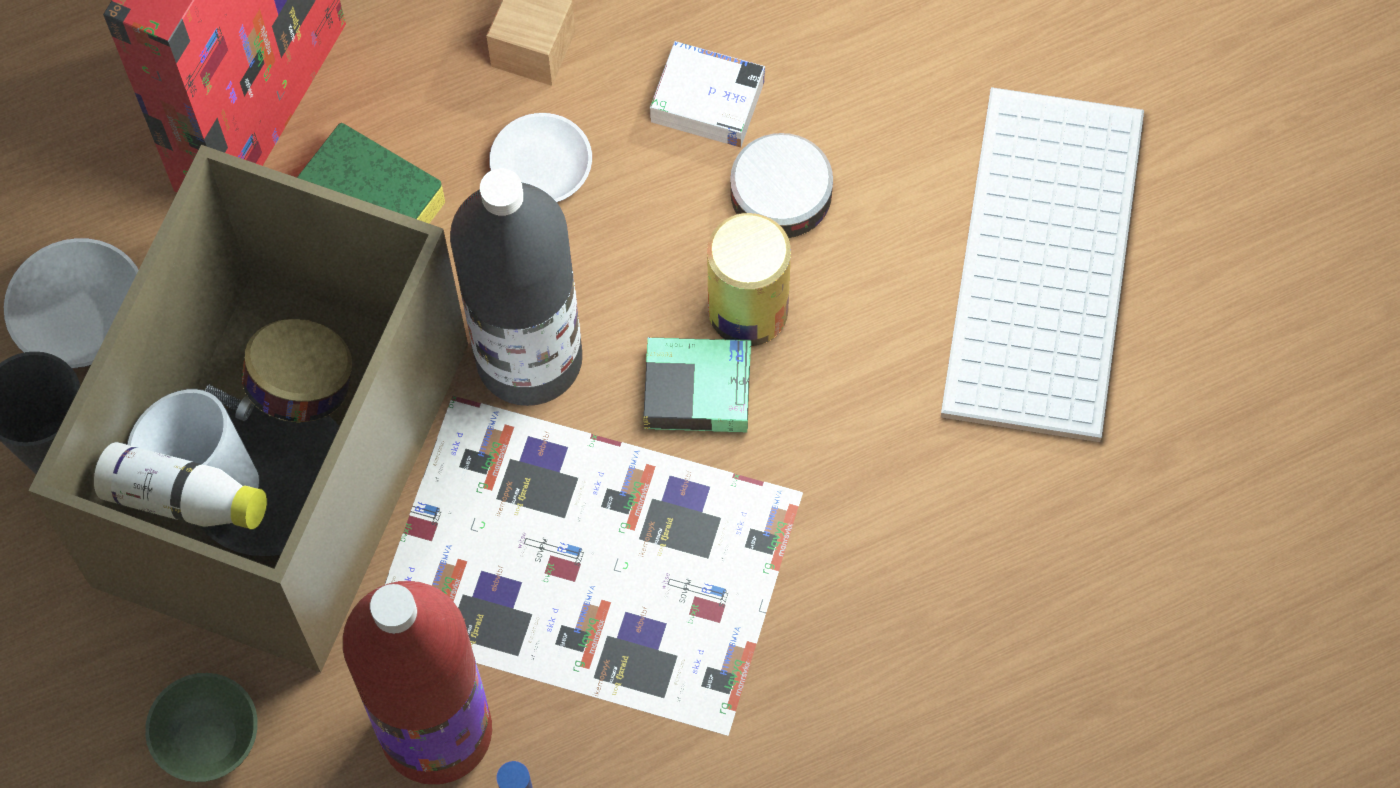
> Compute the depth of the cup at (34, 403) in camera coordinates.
7.6 feet
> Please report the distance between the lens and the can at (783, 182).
7.8 feet
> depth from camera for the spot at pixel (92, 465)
7.2 feet
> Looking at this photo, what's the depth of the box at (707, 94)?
8.0 feet
